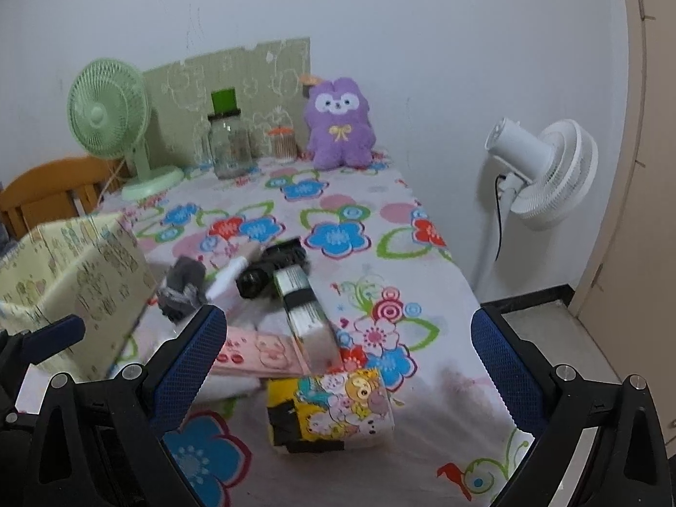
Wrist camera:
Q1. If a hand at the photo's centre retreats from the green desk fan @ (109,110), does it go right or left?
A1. Right.

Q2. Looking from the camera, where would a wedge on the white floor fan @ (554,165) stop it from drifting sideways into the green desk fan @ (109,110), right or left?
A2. Left.

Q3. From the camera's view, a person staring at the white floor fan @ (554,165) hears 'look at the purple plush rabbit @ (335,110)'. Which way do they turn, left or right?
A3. Left.

